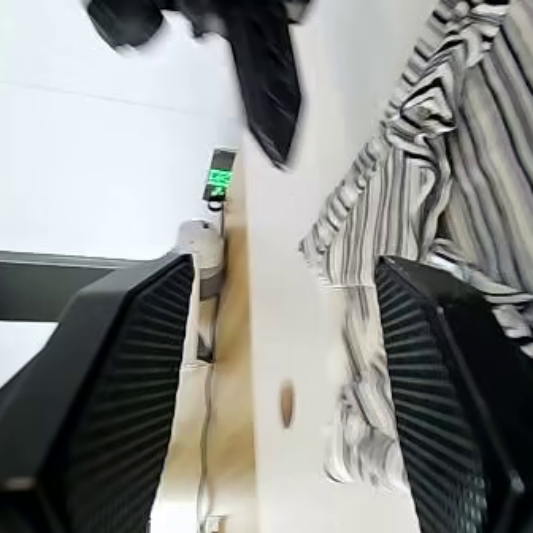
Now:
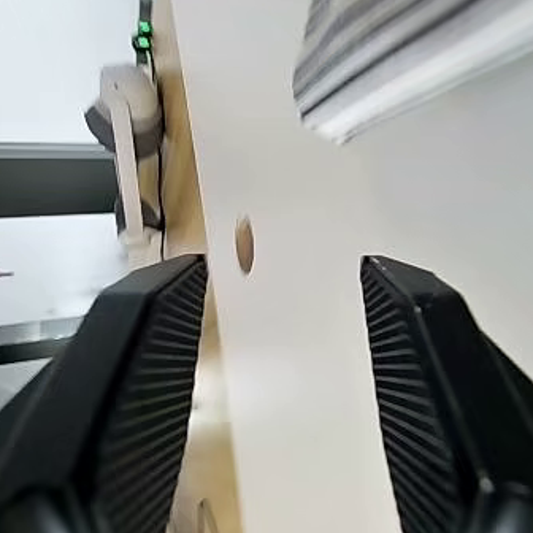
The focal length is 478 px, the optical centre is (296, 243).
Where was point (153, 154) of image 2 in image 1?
[212, 297]
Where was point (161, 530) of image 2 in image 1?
on the gripper
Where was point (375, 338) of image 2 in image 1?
on the gripper
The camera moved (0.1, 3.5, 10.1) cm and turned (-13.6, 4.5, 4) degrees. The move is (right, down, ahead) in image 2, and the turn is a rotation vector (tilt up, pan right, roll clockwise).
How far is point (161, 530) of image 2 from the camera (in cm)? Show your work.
In image 1: it moves with the camera, so can't triangulate
Depth ≈ 7.1 cm
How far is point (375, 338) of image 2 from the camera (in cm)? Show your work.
In image 1: it moves with the camera, so can't triangulate
Depth ≈ 8.9 cm
